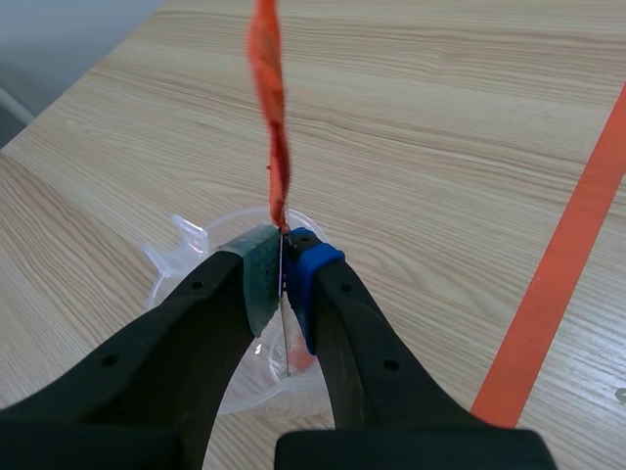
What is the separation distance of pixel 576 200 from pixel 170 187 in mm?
326

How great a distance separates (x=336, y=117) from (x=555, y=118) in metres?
0.168

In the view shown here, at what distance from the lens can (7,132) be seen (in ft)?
3.424

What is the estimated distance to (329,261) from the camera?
0.333ft

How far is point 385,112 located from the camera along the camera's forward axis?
32.2 cm

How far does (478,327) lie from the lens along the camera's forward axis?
0.209 metres

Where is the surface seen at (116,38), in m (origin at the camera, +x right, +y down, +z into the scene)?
(-0.479, -0.460, 0.896)

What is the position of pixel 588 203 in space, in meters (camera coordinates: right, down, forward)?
(0.160, -0.018, 0.225)

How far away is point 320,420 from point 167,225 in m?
0.213

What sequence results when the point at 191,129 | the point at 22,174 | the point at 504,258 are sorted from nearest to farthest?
the point at 504,258 → the point at 191,129 → the point at 22,174

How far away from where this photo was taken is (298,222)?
0.287 meters

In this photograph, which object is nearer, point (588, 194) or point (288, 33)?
point (588, 194)

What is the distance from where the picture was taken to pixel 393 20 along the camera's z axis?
39.0 centimetres

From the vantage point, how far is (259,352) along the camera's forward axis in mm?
242

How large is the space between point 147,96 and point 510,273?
0.457m

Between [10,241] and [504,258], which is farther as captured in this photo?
[10,241]

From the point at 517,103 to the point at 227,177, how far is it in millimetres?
243

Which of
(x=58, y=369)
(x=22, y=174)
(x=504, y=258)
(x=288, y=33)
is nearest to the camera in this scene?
(x=504, y=258)

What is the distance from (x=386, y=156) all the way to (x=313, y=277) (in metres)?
0.218

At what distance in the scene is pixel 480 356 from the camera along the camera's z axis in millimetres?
200

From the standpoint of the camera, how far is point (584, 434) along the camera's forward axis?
17.0 cm

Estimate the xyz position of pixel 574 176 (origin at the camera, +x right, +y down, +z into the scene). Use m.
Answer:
(0.160, -0.035, 0.237)

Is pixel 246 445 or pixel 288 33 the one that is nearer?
pixel 246 445
